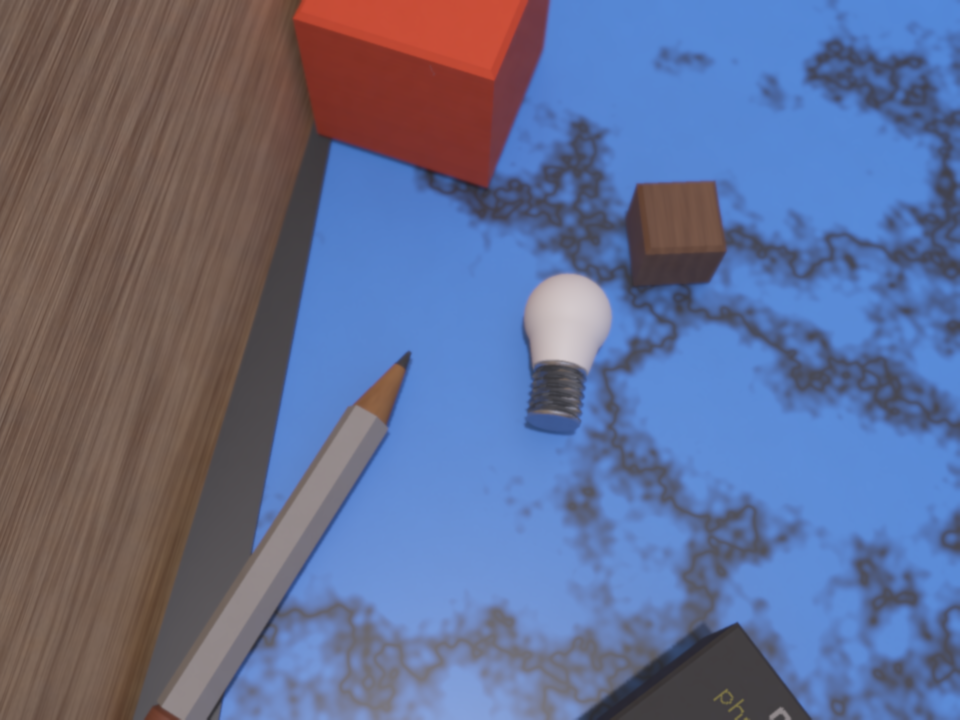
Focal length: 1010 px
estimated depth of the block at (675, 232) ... 8.7 inches
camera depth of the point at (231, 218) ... 7.8 inches
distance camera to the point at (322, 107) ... 9.2 inches
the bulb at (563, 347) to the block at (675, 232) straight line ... 1.4 inches
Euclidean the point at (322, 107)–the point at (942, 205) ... 5.9 inches
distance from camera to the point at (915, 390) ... 9.0 inches
